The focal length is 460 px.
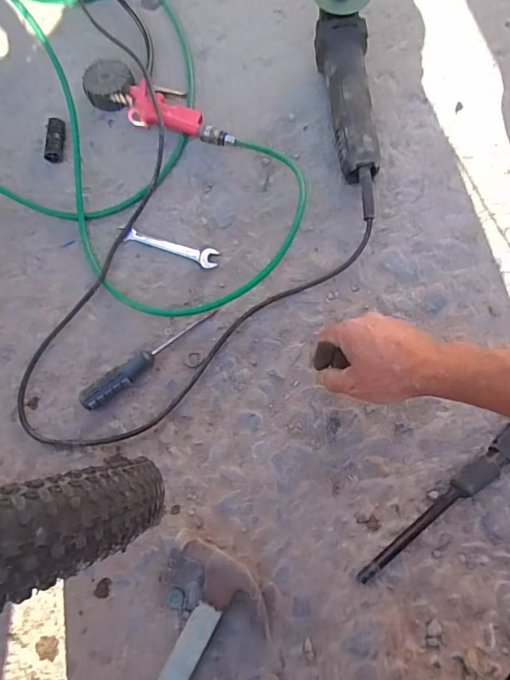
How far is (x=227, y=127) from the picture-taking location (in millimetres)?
678

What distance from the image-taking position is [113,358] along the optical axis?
563 millimetres

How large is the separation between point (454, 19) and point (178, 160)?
500 millimetres

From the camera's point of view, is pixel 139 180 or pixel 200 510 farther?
pixel 139 180

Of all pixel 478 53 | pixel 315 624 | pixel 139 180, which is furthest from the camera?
pixel 478 53

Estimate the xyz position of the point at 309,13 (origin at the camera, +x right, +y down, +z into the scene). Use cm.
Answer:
(8.8, -52.3, 74.3)

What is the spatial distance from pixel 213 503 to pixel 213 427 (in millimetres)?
82

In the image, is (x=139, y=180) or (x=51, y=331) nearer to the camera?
(x=51, y=331)

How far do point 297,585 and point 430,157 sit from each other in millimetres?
569

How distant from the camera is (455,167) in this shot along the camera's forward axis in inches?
25.09

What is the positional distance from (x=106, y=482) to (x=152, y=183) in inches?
19.53

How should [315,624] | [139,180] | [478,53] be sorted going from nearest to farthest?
1. [315,624]
2. [139,180]
3. [478,53]

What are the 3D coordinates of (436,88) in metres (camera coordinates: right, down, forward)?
(0.268, -0.372, 0.686)

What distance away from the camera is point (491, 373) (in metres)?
0.33

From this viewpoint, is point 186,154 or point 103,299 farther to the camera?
point 186,154

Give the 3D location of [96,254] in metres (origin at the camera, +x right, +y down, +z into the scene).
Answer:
(-0.206, -0.111, 0.604)

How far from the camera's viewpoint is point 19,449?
52.6 cm

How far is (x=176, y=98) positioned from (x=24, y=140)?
9.21 inches

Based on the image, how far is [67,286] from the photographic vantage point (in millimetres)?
592

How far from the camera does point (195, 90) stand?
2.285ft

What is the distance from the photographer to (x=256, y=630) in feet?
1.51

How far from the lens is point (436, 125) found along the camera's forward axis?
664mm

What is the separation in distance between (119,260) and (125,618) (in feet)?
1.34
